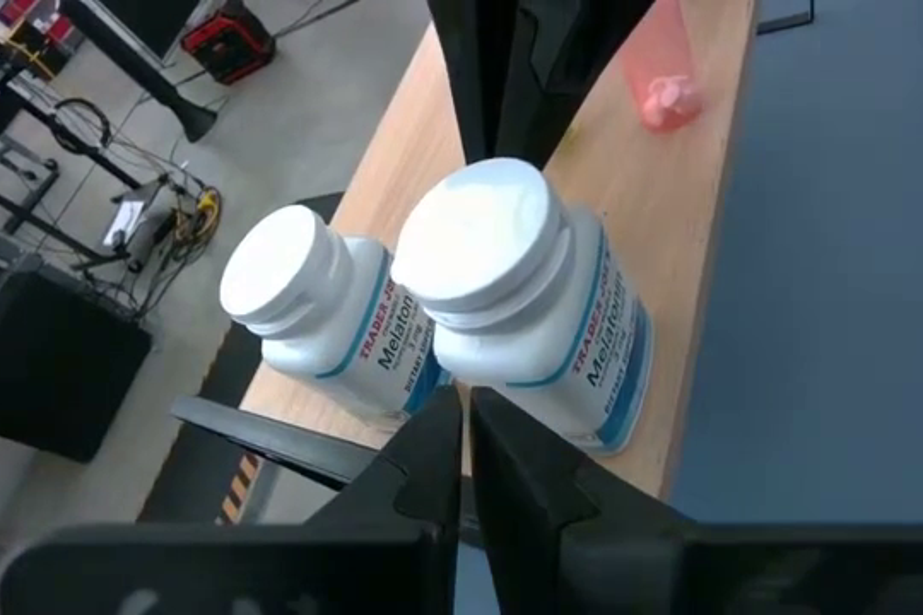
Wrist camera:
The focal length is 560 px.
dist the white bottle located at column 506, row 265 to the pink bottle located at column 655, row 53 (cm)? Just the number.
13.3
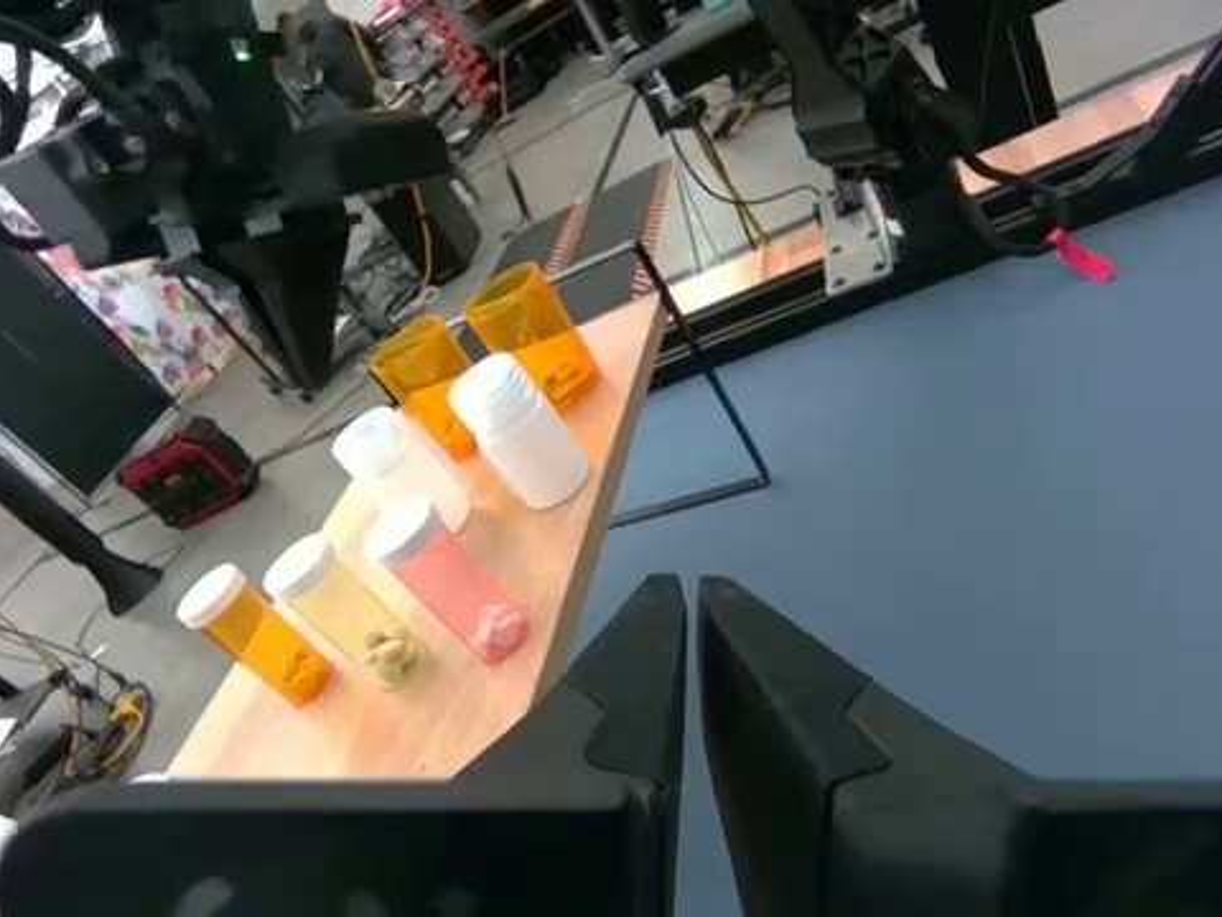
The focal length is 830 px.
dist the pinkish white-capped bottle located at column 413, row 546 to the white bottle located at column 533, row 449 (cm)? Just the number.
8.5
